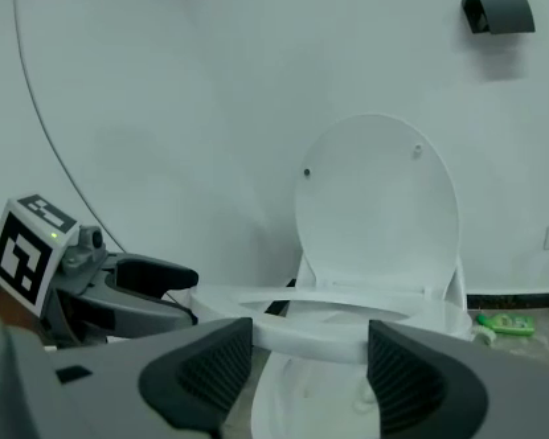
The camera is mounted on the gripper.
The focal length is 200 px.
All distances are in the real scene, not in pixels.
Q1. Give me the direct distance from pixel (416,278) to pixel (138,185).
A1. Around 0.890 metres

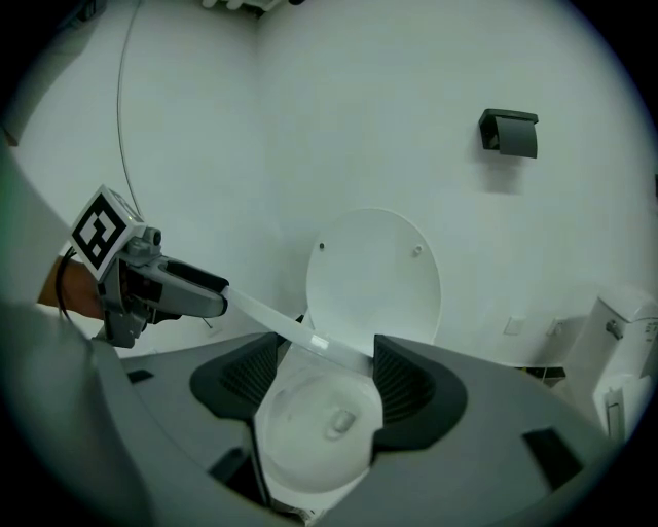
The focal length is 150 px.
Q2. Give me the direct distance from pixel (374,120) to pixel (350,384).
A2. Around 0.922 metres

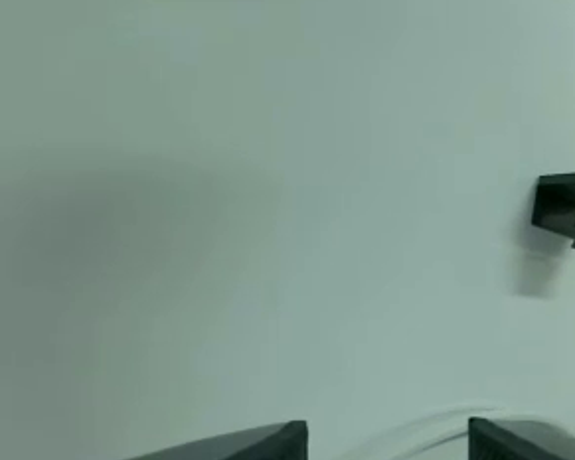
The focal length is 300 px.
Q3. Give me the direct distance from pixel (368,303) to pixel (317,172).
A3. Around 0.197 metres

